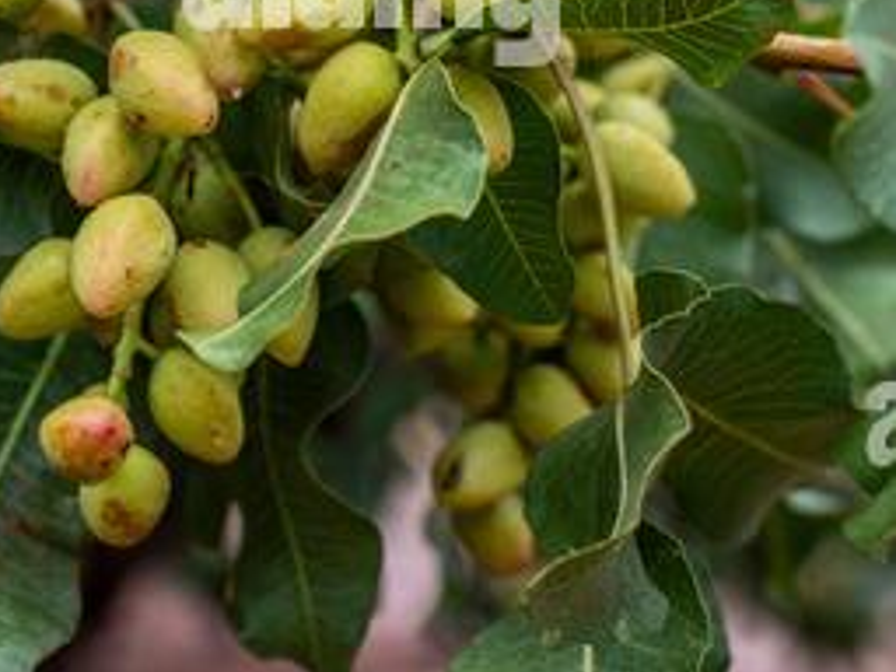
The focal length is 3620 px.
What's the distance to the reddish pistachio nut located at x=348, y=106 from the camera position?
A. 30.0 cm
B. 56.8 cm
B.
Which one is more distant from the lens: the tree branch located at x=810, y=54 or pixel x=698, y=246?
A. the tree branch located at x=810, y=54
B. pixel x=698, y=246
B.
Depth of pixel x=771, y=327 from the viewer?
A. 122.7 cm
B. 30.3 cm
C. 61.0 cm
C.
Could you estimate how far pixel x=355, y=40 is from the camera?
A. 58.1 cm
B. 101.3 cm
A.
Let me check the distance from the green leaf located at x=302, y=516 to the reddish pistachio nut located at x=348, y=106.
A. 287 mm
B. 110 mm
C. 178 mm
B.
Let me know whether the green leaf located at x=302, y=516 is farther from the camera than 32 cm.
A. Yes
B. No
A.
